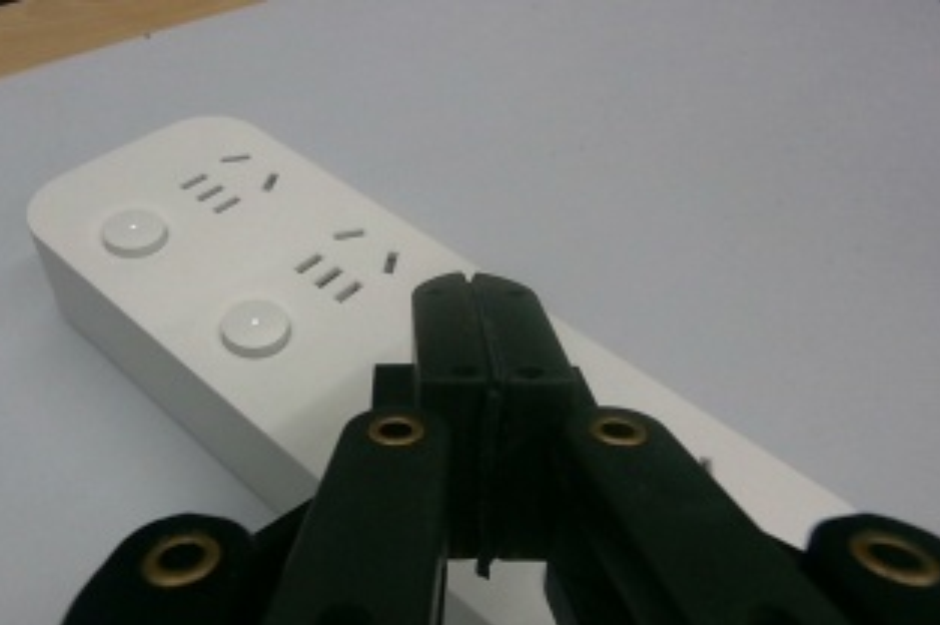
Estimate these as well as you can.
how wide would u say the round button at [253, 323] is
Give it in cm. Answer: 1.5 centimetres
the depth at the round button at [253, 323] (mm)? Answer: 142 millimetres
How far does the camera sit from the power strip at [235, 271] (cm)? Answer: 15.4 centimetres
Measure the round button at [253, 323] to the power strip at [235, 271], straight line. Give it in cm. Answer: 1.9 centimetres
